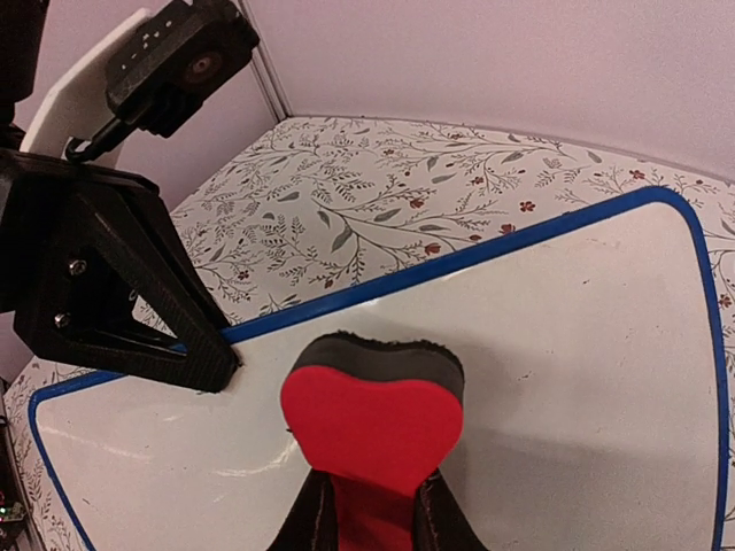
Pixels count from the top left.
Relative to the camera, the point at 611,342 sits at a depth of 0.11 meters.
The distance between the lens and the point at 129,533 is 0.12 meters.
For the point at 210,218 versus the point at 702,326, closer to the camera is the point at 702,326.
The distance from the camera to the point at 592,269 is 0.11 meters.
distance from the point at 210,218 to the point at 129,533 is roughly 0.45 meters
